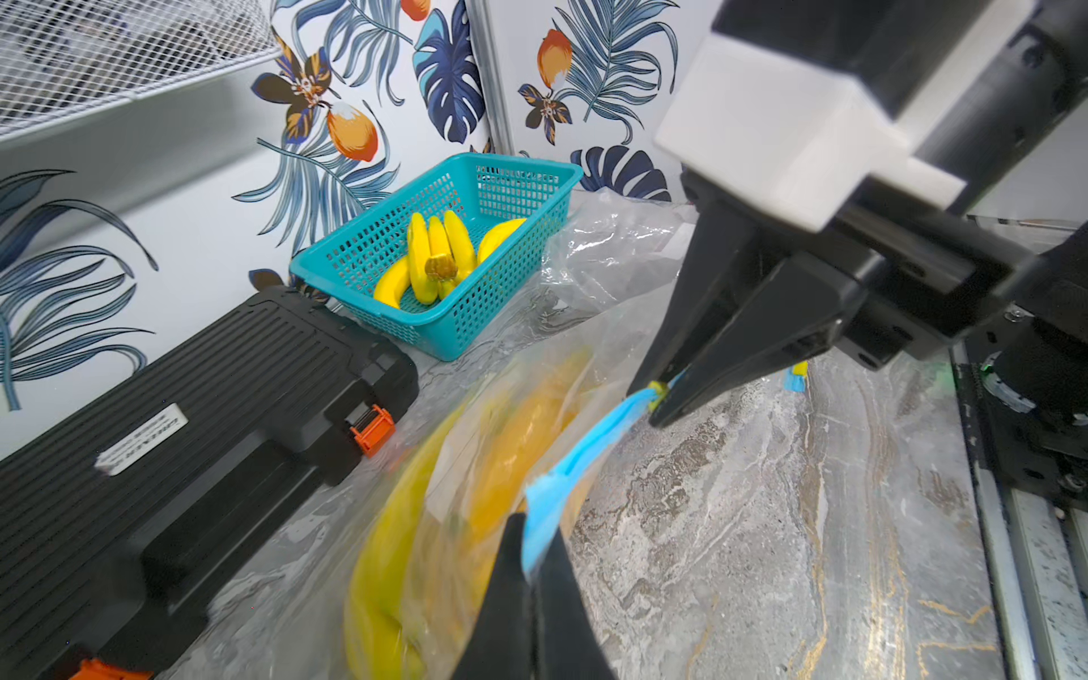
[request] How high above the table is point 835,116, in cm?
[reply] approximately 31.0 cm
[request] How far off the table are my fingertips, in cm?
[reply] approximately 23.3 cm
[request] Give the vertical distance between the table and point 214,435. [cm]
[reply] approximately 7.6 cm
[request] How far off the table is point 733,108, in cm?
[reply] approximately 31.1 cm
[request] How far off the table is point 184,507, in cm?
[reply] approximately 7.6 cm
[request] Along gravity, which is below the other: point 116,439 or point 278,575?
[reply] point 278,575
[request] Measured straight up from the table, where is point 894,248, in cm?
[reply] approximately 26.5 cm
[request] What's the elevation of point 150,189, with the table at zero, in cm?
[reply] approximately 21.1 cm
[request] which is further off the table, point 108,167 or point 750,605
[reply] point 108,167
